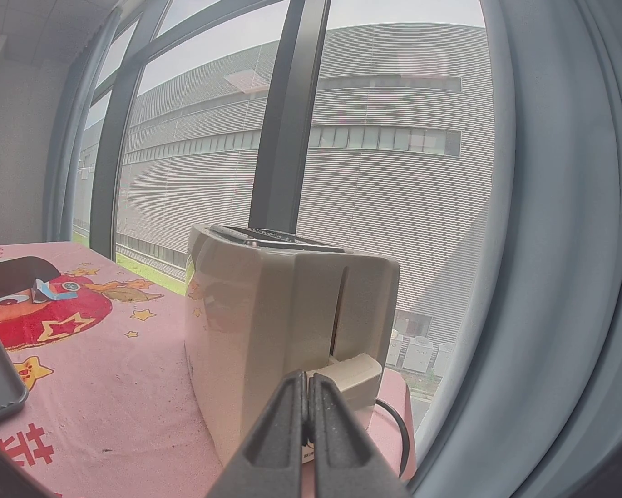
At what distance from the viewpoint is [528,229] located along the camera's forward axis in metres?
0.293

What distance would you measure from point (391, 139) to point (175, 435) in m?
0.700

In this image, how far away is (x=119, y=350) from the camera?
22.0cm

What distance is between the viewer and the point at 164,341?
0.265 metres

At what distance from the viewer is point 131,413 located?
144 millimetres

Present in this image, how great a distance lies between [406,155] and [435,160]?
0.076m

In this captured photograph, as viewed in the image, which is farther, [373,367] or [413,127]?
[413,127]

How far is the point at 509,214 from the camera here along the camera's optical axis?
327 millimetres

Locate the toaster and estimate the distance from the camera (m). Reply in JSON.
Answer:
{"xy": [274, 315], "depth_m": 0.109}

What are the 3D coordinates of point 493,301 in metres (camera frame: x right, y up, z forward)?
(0.322, -0.092, 0.346)

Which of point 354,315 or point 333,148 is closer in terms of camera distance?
point 354,315

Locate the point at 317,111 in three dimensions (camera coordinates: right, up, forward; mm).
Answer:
(20, 425, 668)

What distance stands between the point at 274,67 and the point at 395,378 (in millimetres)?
842

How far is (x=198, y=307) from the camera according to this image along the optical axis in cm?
17.8

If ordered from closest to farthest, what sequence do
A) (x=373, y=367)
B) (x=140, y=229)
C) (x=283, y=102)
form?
1. (x=373, y=367)
2. (x=283, y=102)
3. (x=140, y=229)

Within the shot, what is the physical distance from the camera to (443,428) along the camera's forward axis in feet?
1.232

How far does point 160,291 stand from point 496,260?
2.074ft

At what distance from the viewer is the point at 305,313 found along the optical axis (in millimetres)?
119
